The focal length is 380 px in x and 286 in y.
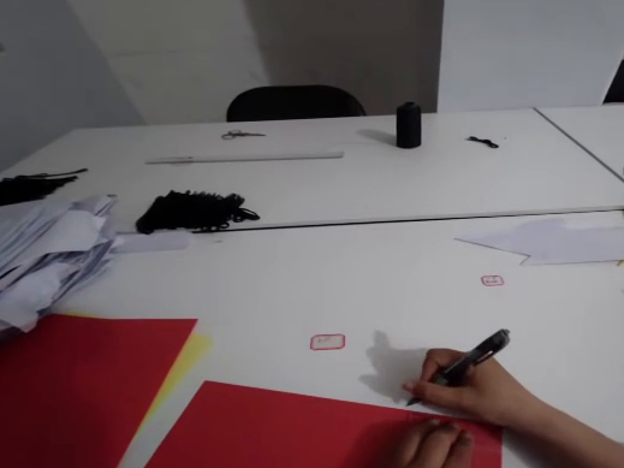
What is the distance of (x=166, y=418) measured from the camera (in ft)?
1.236

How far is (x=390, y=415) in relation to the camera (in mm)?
325

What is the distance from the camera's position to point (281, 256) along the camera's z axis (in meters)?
0.566

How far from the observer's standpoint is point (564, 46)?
847 mm

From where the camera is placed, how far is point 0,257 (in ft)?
1.555

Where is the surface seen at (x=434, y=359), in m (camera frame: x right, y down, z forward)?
(0.106, 0.146, 0.304)

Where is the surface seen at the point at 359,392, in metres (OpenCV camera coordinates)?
(0.046, 0.208, 0.354)

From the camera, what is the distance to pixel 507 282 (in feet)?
1.469

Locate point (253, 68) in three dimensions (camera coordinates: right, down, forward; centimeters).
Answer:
(-20.2, -85.4, 171.6)

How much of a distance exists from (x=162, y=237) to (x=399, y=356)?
0.439m

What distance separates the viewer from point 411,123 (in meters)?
0.798

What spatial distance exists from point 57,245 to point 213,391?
10.86 inches

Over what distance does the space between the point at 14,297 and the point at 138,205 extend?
33.0 cm

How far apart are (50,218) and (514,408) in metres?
0.579

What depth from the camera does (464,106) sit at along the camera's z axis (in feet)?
3.274

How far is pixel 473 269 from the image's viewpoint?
0.480m

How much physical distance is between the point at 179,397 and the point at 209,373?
0.037 m
